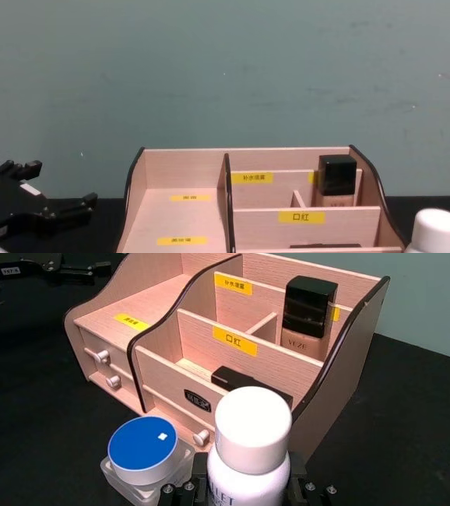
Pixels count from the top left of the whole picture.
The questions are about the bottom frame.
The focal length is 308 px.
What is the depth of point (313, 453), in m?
0.293
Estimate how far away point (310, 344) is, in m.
0.264
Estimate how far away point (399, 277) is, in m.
0.416
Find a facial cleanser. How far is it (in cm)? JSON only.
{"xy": [250, 455], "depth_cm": 12.3}
